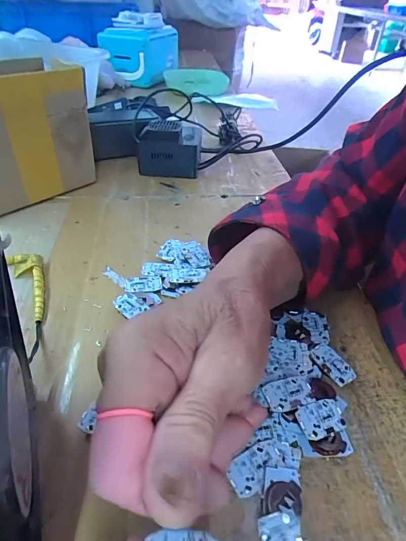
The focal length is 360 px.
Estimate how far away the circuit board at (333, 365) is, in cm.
24.2
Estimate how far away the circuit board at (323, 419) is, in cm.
20.3
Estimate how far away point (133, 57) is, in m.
0.768
